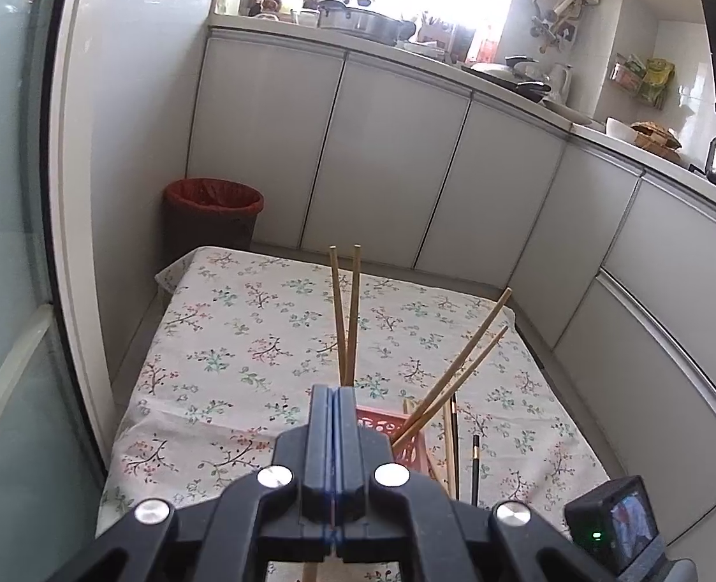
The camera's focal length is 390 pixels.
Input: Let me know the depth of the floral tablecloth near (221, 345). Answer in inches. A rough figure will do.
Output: The depth is 18 in.
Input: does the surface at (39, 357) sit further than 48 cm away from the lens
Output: no
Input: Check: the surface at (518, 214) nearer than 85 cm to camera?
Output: no
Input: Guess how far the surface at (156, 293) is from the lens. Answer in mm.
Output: 967 mm or so.
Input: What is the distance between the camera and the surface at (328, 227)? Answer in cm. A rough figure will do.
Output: 124 cm, roughly.
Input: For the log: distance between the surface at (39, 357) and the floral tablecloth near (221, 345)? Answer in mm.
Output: Around 241 mm.
